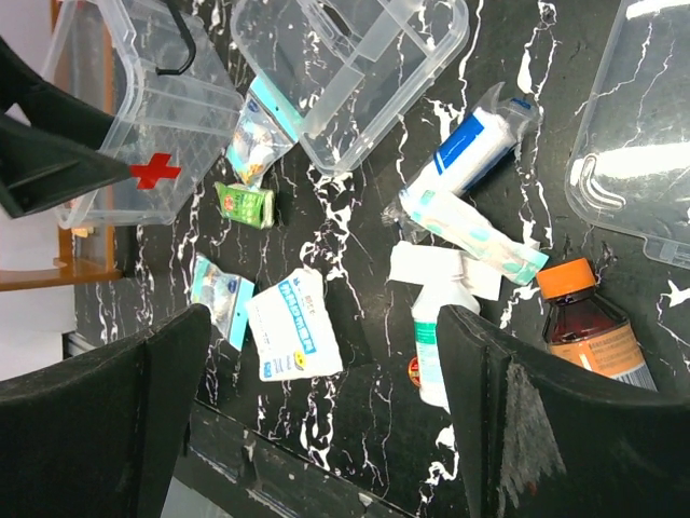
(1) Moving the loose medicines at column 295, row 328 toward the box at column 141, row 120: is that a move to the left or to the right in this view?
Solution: Left
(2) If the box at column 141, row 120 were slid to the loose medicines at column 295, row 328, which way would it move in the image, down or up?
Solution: Down
